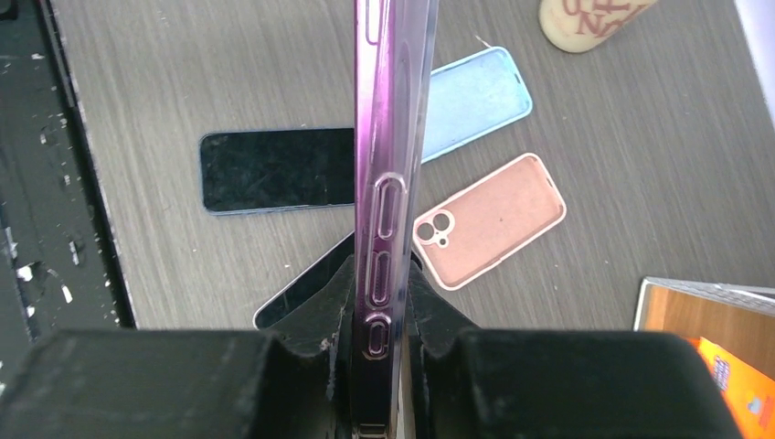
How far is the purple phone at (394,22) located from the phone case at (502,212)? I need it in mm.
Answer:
332
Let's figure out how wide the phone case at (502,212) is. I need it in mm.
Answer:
77
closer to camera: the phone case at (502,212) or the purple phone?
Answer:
purple phone
